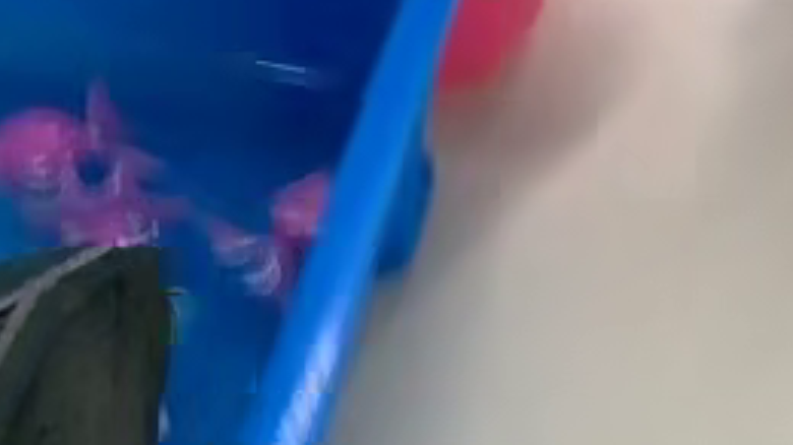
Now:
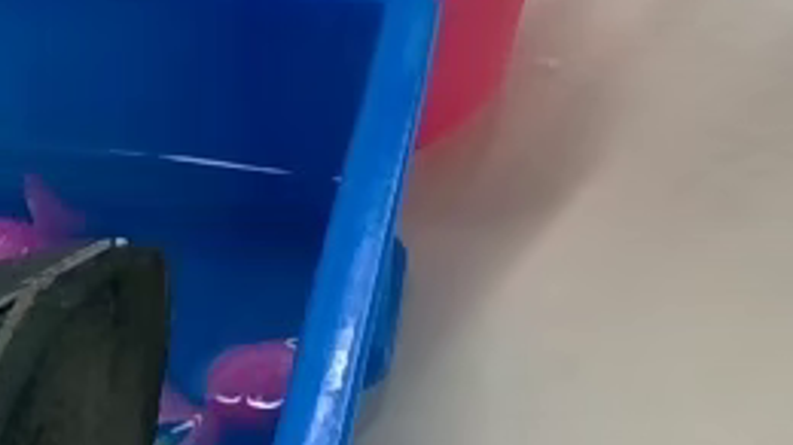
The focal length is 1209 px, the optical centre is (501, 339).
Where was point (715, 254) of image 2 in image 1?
[721, 191]
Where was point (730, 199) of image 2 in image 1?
[739, 145]
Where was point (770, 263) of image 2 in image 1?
[772, 203]
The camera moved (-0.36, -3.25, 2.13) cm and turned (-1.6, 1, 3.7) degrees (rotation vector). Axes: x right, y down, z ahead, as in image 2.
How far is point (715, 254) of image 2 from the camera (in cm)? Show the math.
Match in image 1: (721, 191)
Lens distortion: small
Corrected for the turn = (721, 191) rotated by (1.6, -1, -3.7) degrees = (689, 144)
Parallax in y = 144 - 254 = -110 px
Pixels from centre = 144 - 339 = -195 px
Depth = (focal length × move down - pixels from centre × move ahead) / parallax = (1209 × (-3.25) - (-195) × 2.13) / (-110) = (-3929.25 - (-415.35)) / (-110) = -3513.9 / (-110) = 31.9 cm
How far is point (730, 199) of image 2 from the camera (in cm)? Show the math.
Match in image 1: (739, 145)
Lens distortion: small
Corrected for the turn = (739, 145) rotated by (1.6, -1, -3.7) degrees = (704, 97)
Parallax in y = 97 - 199 = -102 px
Pixels from centre = 97 - 339 = -242 px
Depth = (focal length × move down - pixels from centre × move ahead) / parallax = (1209 × (-3.25) - (-242) × 2.13) / (-102) = (-3929.25 - (-515.46)) / (-102) = -3413.79 / (-102) = 33.5 cm
